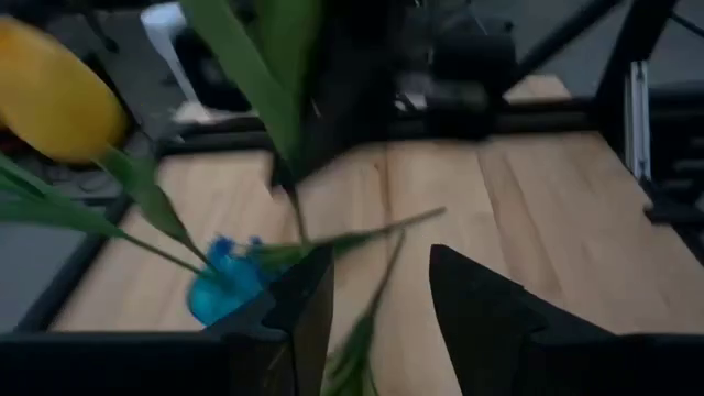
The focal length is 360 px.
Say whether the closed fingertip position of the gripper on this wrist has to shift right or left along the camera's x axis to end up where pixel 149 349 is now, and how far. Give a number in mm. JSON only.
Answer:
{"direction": "left", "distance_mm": 30}

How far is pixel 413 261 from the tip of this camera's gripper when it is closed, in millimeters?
316

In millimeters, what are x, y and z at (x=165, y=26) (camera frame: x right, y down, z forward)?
(-1039, -959, 1941)

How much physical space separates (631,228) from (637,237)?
1.3 centimetres

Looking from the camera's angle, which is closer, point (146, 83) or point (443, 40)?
point (443, 40)

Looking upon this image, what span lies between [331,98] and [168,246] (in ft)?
1.313

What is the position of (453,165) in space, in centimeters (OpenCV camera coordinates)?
(14.6, -5.2, 52.2)

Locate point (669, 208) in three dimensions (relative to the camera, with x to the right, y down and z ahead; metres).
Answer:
(0.372, 0.008, 0.415)

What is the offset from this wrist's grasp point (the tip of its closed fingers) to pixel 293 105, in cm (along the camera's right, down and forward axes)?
(-3.5, -5.9, 3.7)

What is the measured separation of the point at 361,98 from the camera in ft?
0.589

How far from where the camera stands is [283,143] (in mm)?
152

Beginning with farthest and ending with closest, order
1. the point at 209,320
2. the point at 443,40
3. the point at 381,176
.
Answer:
the point at 381,176 > the point at 209,320 > the point at 443,40

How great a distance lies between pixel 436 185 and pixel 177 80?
274.0 cm

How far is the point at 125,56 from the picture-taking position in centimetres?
310.8

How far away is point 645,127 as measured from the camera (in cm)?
46.9

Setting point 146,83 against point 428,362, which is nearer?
point 428,362

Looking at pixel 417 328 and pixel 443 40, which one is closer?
pixel 443 40

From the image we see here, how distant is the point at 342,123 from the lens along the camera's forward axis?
0.176 meters

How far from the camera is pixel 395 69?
17.9 cm

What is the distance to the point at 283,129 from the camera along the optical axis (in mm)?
148

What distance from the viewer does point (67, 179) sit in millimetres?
2001

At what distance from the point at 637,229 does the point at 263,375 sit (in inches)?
19.65

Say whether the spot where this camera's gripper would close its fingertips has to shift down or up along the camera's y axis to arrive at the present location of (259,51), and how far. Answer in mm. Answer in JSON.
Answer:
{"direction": "up", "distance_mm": 75}

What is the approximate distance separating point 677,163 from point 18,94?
757 millimetres

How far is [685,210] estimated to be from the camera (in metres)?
0.409

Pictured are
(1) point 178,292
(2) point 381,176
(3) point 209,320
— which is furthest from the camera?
(2) point 381,176

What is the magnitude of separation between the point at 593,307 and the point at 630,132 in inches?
10.87
